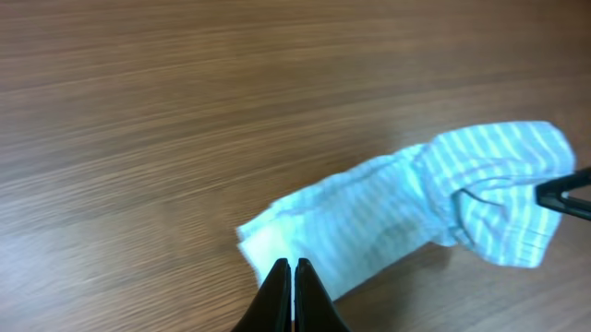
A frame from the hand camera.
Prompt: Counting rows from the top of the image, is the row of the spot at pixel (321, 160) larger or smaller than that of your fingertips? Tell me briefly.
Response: The row number is smaller for the spot at pixel (321, 160).

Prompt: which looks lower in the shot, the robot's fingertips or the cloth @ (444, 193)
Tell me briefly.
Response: The robot's fingertips are lower in the shot.

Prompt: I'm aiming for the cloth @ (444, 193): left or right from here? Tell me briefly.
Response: Right, that's it.

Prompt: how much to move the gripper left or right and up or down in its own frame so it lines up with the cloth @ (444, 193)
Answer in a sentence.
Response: The gripper should go 11.4 centimetres to the right and 4.6 centimetres down.

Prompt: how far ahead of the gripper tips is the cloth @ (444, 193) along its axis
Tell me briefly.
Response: Estimated 12.5 centimetres.

